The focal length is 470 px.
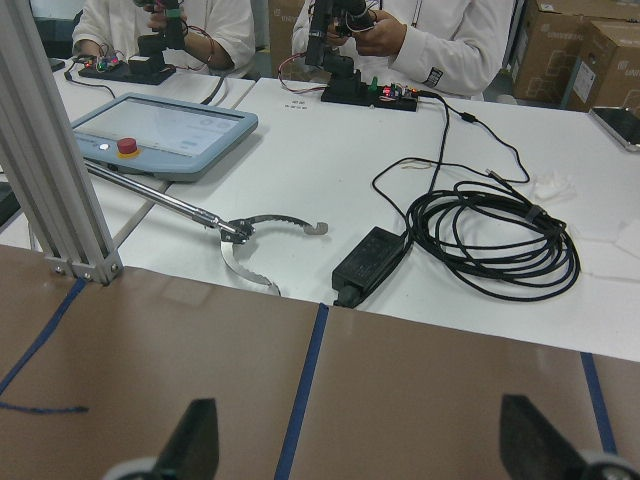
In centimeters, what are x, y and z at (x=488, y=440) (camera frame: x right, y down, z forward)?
(12.7, 15.3, 35.4)

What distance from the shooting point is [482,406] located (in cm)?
37.5

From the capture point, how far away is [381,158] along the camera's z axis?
2.638ft

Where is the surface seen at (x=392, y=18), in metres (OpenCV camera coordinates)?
(0.165, -0.519, 1.089)

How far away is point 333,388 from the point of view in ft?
1.262

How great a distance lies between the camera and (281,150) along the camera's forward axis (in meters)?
0.818

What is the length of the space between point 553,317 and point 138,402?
1.487 feet

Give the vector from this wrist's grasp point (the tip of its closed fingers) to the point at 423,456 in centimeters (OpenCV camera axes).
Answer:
(6.3, 10.3, 18.4)

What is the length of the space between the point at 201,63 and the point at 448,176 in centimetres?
81.6

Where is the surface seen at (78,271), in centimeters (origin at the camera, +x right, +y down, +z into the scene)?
(-23.7, 3.1, 45.3)

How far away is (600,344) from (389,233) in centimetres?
27.1

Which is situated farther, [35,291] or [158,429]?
[35,291]

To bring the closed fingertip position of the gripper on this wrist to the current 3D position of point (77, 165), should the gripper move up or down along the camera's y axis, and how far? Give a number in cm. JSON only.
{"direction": "up", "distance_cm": 12.0}

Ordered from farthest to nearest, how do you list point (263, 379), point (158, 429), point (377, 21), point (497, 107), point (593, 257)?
point (377, 21)
point (497, 107)
point (593, 257)
point (263, 379)
point (158, 429)

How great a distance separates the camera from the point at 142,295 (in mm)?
454

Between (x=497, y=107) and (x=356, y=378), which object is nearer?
(x=356, y=378)

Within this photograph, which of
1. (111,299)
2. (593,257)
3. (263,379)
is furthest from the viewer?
(593,257)

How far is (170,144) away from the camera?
76.2 centimetres

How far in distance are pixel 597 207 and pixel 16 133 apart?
29.21 inches

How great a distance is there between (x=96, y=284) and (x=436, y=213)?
45.6cm

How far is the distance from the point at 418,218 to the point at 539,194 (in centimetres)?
21.4

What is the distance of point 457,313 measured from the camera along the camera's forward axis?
0.546 metres

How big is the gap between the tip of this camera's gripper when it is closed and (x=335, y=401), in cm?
22.8

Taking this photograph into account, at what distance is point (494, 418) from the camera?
368mm

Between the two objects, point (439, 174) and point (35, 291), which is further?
point (439, 174)

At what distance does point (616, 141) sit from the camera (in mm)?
860

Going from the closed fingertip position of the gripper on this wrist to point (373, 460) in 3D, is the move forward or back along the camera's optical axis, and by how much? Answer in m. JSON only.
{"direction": "forward", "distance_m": 0.181}
